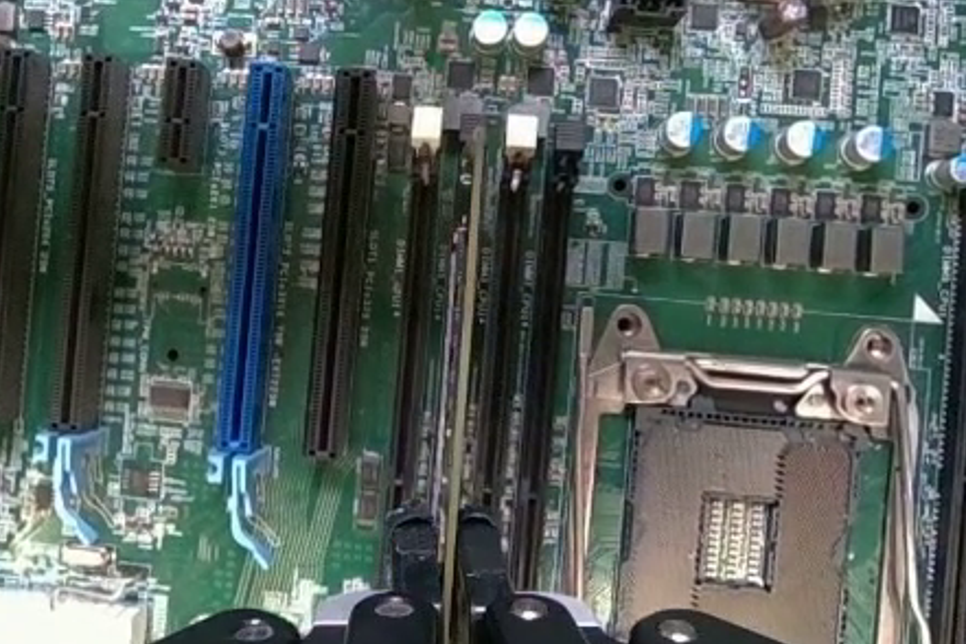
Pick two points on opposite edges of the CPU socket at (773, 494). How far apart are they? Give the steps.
Physical span ≈ 7.4 cm
Opposite edges: (577, 477), (915, 507)
Span in the image = √((915 − 577)² + (507 − 477)²) = 339 px
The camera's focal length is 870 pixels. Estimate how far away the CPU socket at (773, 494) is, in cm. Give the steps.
Depth = focal length × physical span / span in the image = 870 × 7.4 / 339 = 19.0 cm
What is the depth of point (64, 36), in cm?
21.2
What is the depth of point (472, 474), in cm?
19.9
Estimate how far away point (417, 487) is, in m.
0.201
